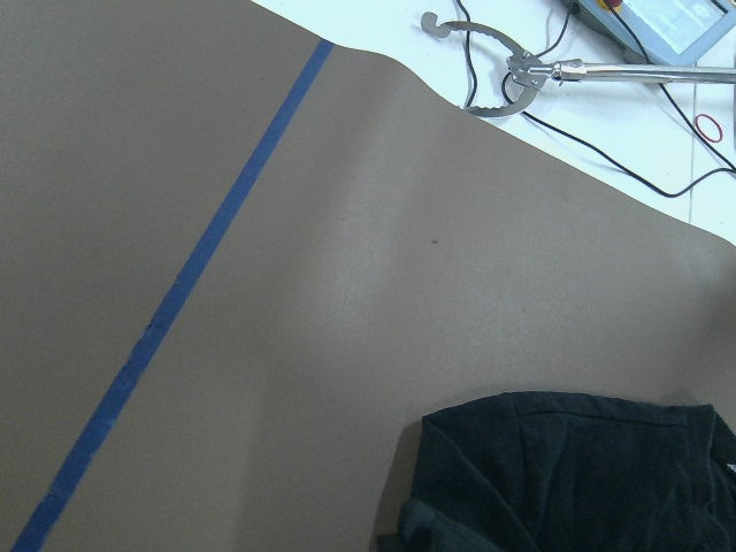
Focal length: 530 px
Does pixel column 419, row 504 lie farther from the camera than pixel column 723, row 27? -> No.
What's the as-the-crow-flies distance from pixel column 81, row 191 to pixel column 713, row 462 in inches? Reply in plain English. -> I'd say 15.8in.
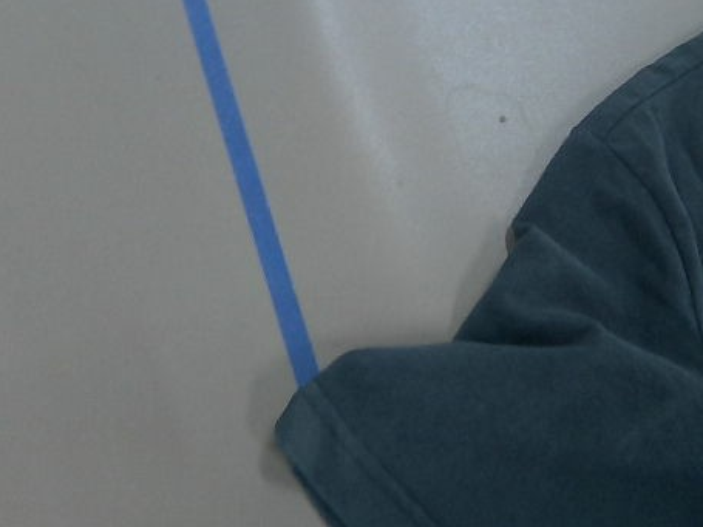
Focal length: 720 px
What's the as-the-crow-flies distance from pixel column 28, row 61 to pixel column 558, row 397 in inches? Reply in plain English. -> I'd say 10.2in.
